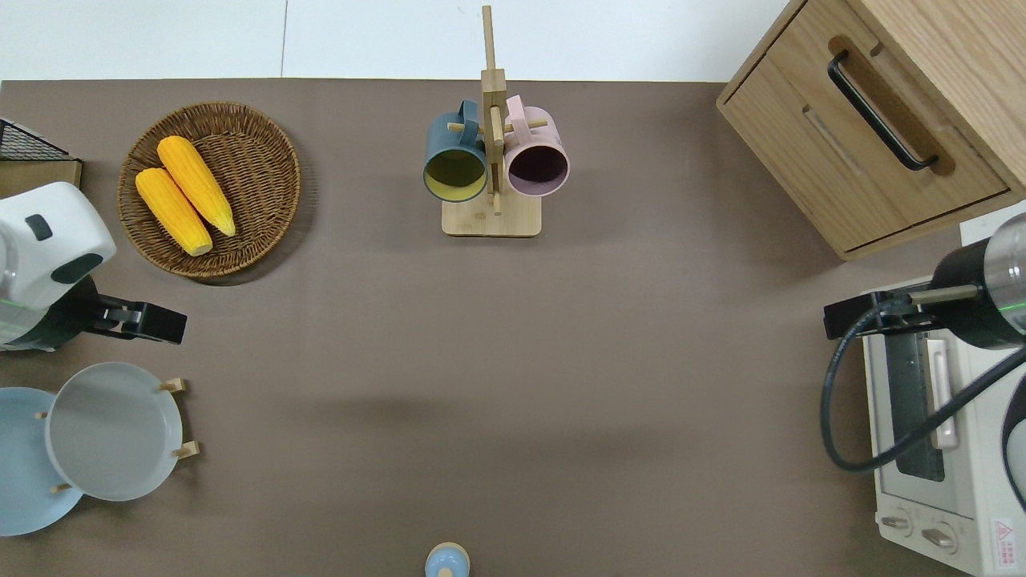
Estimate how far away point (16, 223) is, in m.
0.384
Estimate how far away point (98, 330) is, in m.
0.485
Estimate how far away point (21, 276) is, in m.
0.372
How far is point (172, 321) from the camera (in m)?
0.520
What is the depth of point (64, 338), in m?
0.445
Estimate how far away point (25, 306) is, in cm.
38.4
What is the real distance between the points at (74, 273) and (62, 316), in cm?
5.1
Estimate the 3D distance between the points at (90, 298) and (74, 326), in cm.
2.5
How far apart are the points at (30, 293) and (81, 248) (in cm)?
4.2
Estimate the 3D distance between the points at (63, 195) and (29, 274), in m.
0.064
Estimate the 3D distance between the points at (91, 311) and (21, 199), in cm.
10.3
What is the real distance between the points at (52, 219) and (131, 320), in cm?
10.9
